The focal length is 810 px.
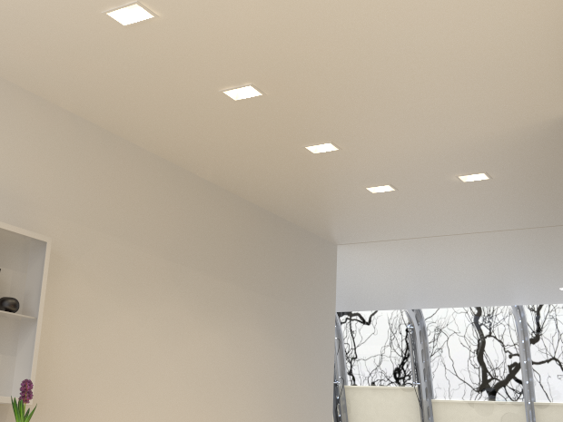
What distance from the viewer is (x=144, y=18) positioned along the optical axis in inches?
149

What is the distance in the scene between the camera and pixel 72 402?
15.4 ft

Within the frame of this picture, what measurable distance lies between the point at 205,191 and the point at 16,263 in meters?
2.12

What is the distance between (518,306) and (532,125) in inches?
293

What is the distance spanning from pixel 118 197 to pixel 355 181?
182 cm

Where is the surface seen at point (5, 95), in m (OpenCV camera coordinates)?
(-1.56, -0.65, 4.50)

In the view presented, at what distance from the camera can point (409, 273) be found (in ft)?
30.1

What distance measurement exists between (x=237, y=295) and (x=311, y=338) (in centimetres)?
129

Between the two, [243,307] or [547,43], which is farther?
[243,307]

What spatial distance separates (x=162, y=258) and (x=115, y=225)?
0.52 meters

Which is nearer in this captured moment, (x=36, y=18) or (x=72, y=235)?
(x=36, y=18)

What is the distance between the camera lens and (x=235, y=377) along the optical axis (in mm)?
6228

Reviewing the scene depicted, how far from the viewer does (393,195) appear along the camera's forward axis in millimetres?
6345

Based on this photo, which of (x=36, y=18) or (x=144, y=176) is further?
(x=144, y=176)

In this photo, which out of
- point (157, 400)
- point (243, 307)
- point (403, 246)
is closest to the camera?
point (157, 400)

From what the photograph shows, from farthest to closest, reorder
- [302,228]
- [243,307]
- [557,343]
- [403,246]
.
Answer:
[557,343], [403,246], [302,228], [243,307]

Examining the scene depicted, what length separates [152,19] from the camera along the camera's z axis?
3.80m

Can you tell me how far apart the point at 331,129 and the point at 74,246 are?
1.74 m

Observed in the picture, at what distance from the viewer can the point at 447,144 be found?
17.2 feet

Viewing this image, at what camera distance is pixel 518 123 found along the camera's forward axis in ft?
16.0

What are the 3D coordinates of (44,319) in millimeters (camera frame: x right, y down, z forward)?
(-1366, 629, 4579)

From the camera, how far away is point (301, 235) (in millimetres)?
7389

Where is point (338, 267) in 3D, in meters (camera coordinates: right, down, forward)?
(0.63, 0.63, 9.03)
